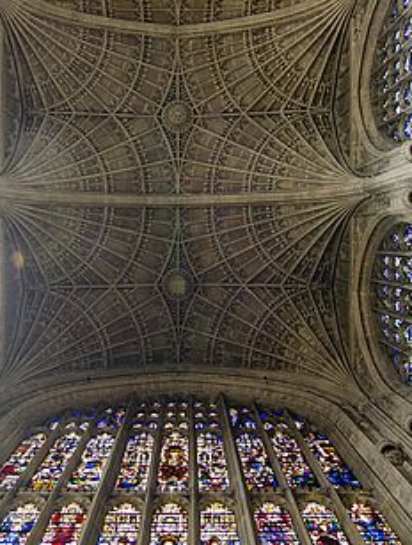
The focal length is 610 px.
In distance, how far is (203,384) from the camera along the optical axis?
78.0 ft

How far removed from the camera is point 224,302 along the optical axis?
2387cm

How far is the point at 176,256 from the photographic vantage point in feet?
77.7

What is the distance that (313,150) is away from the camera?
21.1 m

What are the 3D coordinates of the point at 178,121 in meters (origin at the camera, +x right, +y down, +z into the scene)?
(-1.04, -5.72, 22.38)

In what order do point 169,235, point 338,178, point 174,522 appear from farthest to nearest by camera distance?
1. point 169,235
2. point 338,178
3. point 174,522

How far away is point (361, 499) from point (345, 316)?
680 centimetres

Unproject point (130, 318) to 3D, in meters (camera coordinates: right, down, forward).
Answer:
(-2.92, 1.71, 24.10)

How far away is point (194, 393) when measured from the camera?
23835mm

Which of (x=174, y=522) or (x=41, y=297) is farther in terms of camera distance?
(x=41, y=297)

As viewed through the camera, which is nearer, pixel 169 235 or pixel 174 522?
pixel 174 522

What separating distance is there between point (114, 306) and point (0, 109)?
27.9 feet

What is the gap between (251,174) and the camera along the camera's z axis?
2209 centimetres

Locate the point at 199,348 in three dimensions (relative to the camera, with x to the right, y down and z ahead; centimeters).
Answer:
(-22, 292, 2447)

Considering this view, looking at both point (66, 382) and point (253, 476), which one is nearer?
point (253, 476)

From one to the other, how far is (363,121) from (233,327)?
942cm

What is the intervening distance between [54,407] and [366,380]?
10.9 metres

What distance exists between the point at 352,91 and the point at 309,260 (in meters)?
6.36

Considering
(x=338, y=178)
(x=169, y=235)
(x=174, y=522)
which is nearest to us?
(x=174, y=522)

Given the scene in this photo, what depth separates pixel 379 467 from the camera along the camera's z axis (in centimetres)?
1724

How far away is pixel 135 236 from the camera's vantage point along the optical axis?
76.3ft

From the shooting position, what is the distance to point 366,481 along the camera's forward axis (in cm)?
1767

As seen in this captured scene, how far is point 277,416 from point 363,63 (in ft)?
41.4
